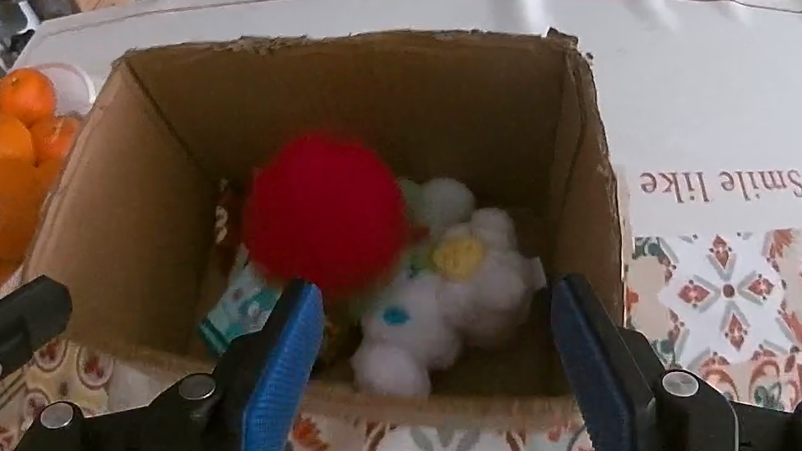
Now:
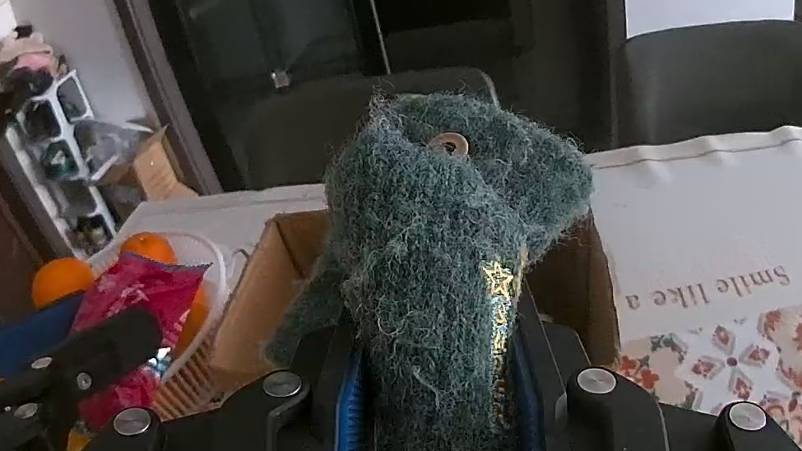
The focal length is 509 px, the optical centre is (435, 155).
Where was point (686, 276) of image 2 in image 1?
[684, 160]
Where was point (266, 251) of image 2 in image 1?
[109, 109]
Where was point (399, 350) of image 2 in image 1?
moved
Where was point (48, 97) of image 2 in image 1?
out of view
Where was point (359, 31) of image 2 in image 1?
out of view
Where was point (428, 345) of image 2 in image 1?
moved
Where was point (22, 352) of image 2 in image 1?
moved
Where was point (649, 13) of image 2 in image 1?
out of view
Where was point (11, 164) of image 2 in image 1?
out of view
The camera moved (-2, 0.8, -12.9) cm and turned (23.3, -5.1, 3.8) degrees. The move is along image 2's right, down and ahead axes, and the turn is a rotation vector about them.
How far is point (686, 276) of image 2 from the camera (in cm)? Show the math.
Match in image 1: (684, 160)
Lens distortion: too large to triangulate
Depth by eye ≈ 42.9 cm
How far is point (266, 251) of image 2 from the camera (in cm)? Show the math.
Match in image 1: (109, 109)
Lens distortion: too large to triangulate
Depth by eye ≈ 35.2 cm
